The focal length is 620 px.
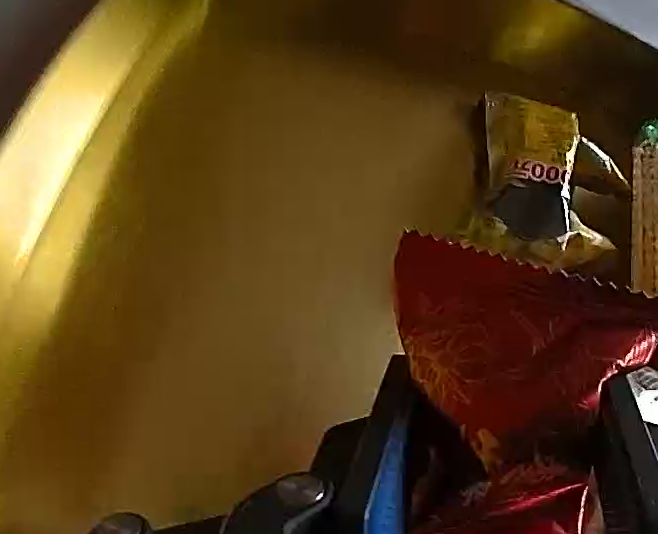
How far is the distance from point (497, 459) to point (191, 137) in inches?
7.32

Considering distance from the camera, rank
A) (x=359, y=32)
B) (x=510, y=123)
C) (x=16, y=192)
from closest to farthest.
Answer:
1. (x=16, y=192)
2. (x=510, y=123)
3. (x=359, y=32)

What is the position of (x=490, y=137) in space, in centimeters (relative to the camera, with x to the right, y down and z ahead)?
(7.2, -5.8, 26.6)

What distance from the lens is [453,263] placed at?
4.60 inches

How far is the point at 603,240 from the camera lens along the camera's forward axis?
230mm

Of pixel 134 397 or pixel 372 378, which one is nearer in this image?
pixel 134 397

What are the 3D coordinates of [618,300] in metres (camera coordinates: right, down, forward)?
(0.053, 0.007, 0.105)

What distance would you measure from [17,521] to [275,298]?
4.80 inches

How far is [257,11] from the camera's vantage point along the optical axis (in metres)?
0.28

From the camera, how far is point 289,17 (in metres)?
0.28

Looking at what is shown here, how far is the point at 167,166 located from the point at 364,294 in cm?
9.1

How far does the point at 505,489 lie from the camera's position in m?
0.09

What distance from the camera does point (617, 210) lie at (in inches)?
9.76

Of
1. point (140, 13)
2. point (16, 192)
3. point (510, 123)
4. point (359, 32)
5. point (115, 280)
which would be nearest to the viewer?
point (16, 192)

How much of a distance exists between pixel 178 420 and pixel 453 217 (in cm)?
13.8

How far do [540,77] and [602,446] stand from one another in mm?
252

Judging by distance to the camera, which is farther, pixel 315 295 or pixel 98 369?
pixel 315 295

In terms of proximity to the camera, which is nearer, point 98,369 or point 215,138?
point 98,369

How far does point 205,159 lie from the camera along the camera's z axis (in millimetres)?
238

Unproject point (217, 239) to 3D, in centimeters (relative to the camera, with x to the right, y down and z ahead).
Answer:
(-4.1, -0.9, 22.5)

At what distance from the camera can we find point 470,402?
0.10 metres

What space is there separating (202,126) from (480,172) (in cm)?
12.3

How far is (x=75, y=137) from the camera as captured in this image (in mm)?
216
